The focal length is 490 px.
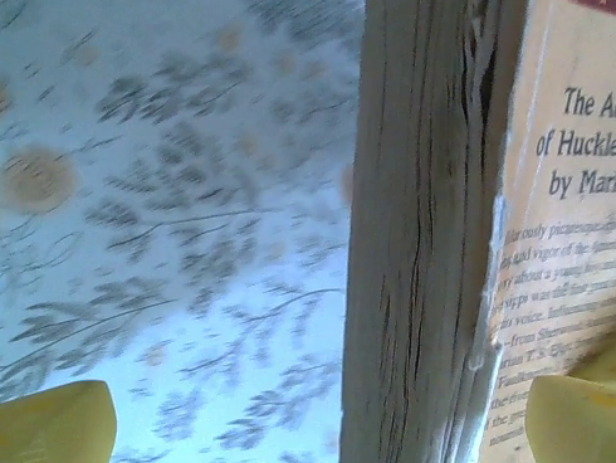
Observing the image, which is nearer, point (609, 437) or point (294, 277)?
point (609, 437)

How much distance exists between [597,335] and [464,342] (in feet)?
0.17

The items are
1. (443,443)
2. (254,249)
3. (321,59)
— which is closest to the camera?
(443,443)

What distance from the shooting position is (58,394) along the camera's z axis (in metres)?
0.08

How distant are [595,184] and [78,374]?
8.26 inches

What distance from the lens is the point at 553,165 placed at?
3.68 inches

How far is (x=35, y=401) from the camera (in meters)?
0.08

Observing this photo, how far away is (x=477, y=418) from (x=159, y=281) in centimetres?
18.4

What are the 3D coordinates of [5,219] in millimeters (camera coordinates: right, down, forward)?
(-123, -5, 199)

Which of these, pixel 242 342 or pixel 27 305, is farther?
pixel 242 342

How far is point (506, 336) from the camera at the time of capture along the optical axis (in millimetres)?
102

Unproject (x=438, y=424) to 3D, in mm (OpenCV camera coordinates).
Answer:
(26, 38, 97)

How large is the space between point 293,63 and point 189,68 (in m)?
0.09

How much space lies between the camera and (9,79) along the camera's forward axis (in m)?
0.20

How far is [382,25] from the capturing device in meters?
0.10

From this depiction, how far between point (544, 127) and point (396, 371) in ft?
0.18

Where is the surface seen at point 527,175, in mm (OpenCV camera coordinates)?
(40, -10, 90)

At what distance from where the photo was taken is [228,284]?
0.905ft

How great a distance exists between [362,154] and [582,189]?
4.6cm

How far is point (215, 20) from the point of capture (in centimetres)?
28.5

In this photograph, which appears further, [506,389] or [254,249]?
[254,249]

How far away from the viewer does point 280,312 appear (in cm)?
30.3

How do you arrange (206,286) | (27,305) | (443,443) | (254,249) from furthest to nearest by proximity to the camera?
(254,249)
(206,286)
(27,305)
(443,443)
